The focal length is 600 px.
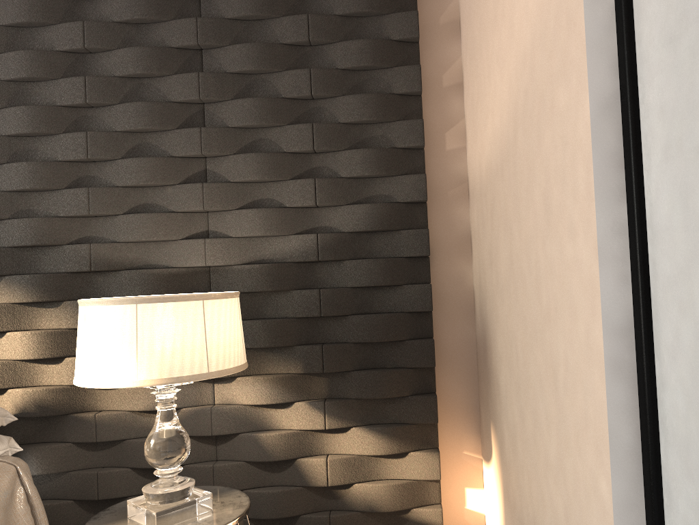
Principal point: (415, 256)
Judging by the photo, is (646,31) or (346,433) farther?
(346,433)

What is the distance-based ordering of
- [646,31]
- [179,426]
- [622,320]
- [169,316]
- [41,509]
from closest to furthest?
[646,31] → [622,320] → [169,316] → [179,426] → [41,509]

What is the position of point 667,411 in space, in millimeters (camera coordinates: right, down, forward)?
(300, 184, 714)

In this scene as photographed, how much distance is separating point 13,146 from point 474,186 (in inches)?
64.9

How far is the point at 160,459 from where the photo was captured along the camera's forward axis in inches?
66.0

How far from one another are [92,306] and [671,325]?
144 centimetres

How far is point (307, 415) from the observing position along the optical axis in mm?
2134

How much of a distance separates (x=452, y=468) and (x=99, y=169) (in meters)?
1.69

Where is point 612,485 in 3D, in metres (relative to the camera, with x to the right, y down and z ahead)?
(0.25, 0.29, 0.77)

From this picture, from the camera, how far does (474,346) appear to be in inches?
88.4

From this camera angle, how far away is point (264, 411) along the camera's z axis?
2.16 m

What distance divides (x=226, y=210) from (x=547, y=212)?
4.77ft

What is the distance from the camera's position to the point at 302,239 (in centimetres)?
215

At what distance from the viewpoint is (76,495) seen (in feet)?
6.89

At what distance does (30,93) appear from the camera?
2.17m

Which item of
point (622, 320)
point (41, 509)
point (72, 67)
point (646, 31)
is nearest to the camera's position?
point (646, 31)

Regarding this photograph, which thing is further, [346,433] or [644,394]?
[346,433]

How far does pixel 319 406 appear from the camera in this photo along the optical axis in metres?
2.13

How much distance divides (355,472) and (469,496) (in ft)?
1.45

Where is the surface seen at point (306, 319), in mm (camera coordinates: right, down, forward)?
(-395, 227, 2170)

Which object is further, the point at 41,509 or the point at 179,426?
the point at 41,509

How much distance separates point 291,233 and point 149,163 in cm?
56

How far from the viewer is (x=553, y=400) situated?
1.06 metres
